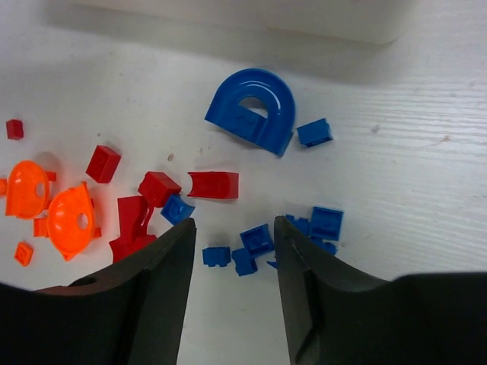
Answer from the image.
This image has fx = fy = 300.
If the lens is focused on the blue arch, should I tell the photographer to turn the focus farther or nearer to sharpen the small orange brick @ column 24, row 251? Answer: Farther.
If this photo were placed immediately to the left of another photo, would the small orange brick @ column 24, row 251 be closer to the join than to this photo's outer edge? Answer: No.
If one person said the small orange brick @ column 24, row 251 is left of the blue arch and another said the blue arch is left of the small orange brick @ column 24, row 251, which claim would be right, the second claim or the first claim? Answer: The first claim.
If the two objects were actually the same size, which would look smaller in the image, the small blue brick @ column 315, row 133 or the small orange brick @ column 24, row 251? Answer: The small orange brick.
